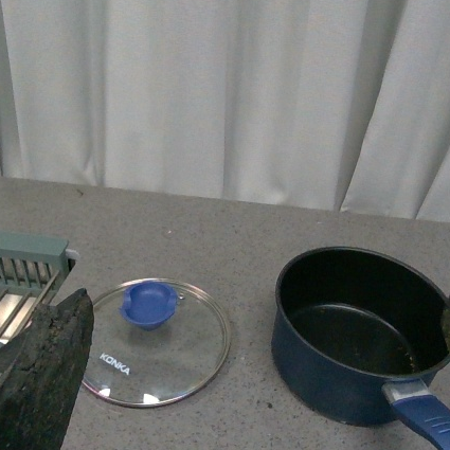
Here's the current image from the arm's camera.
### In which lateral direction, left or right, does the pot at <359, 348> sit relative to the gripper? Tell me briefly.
From what I can see, right.

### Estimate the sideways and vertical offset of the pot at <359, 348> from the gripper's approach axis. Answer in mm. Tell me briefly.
Shift 137 millimeters right and 274 millimeters down.

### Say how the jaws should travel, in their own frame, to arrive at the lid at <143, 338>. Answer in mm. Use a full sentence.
The gripper should go 97 millimeters left, 265 millimeters down and 257 millimeters forward.

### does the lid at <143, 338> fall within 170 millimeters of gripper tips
no

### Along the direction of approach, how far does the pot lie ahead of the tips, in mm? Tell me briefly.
Close to 249 millimeters.

